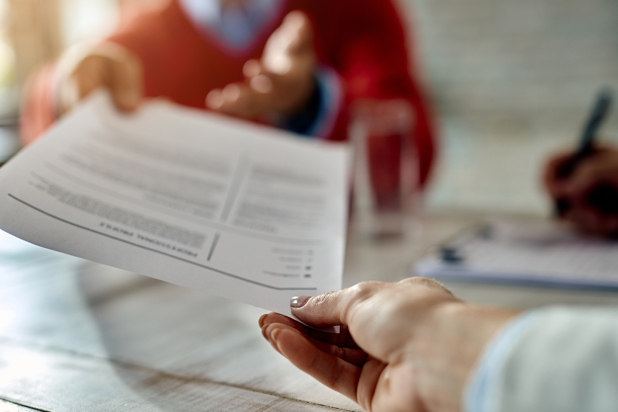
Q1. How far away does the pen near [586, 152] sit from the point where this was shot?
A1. Roughly 65.5 cm from the viewpoint.

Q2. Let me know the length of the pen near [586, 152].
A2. Around 13.0 cm long.

